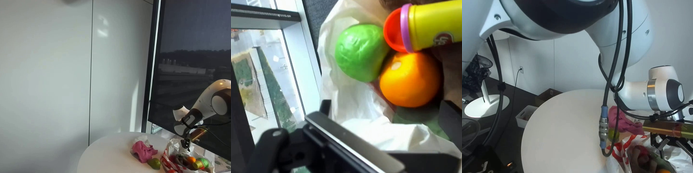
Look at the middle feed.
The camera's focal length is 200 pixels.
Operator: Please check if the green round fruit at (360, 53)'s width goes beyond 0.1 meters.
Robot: No.
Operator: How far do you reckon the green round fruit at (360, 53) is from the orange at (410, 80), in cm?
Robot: 6.9 centimeters.
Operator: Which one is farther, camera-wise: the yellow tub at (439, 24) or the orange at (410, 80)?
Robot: The orange.
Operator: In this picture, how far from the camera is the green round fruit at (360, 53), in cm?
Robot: 25.1 centimeters.
